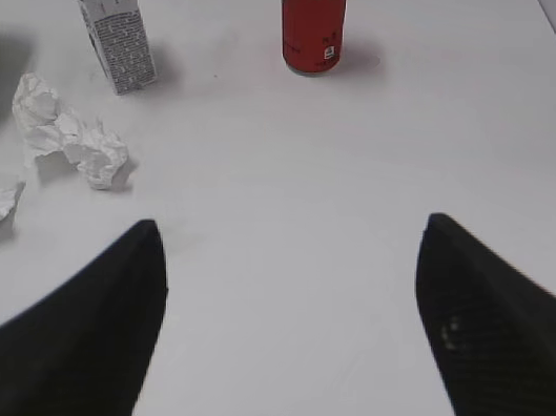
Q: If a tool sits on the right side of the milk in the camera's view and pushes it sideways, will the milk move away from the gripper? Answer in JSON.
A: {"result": "yes"}
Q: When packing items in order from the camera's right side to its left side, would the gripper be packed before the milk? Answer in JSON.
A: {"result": "yes"}
